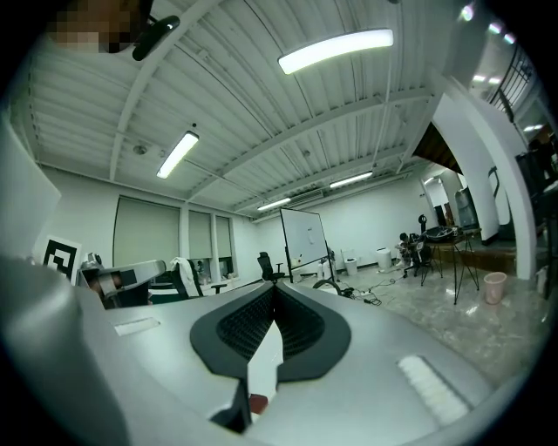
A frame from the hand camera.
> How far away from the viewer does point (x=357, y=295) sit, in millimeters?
1886
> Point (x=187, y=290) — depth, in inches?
50.7
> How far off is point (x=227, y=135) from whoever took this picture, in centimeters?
174.4
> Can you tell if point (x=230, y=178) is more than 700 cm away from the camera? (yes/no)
no
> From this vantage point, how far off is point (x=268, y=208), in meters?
4.645
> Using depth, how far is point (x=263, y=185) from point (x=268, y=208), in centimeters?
126.4
